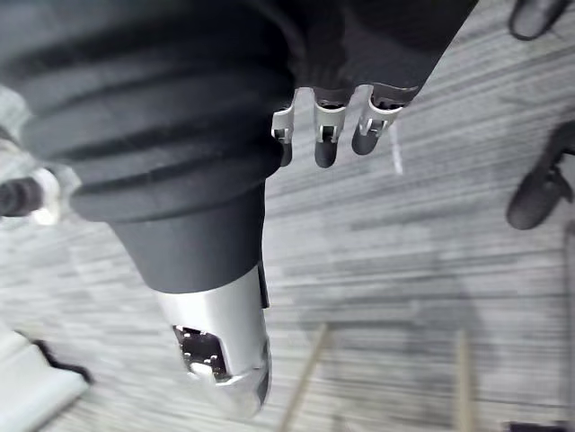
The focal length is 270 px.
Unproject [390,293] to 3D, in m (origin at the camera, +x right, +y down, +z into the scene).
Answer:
(0.301, 0.186, 0.745)

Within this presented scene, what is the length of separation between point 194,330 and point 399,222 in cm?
64.4

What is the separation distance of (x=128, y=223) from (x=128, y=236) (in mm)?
16

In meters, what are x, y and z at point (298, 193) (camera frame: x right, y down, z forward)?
(0.052, -0.089, 0.758)

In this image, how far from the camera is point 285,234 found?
2.730 feet

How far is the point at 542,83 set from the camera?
465mm

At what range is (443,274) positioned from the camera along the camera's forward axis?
26.12 inches

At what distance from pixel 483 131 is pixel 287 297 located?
0.690 metres

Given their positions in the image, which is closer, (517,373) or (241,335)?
(241,335)

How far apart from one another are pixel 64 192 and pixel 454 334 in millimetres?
1577

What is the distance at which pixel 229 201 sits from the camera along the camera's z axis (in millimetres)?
61

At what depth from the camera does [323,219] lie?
0.752 m

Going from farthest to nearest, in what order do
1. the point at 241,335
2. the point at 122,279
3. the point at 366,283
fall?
the point at 122,279 → the point at 366,283 → the point at 241,335

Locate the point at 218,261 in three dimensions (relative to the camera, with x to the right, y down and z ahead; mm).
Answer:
(-23, 13, 100)

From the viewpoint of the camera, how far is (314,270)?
32.72 inches

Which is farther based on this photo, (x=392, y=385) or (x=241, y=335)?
(x=392, y=385)

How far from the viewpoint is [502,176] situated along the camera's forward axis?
0.542m

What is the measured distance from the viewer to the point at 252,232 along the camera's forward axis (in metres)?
0.102

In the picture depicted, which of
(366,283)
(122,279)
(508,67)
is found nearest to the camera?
(508,67)

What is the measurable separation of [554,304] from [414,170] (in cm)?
41.6

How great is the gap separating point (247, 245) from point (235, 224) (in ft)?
0.118

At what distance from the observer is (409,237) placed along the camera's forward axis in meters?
0.667

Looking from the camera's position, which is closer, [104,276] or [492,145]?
[492,145]
